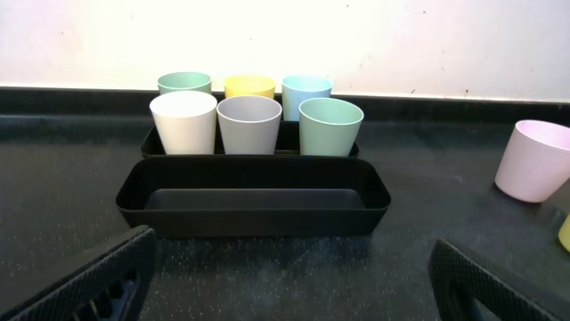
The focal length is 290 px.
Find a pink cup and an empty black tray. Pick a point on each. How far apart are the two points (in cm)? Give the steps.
Pink cup: at (534, 160), depth ≈ 32.5 cm
Empty black tray: at (251, 198), depth ≈ 33.3 cm
Gap across the image ≈ 32.5 cm
Depth gap = 33.3 - 32.5 = 0.8 cm
Total distance = √(gap across the image² + depth gap²) = √(32.5² + 0.8²) = 32.5 cm
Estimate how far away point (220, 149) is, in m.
0.373
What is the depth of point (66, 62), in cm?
45.5
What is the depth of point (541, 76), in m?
0.507
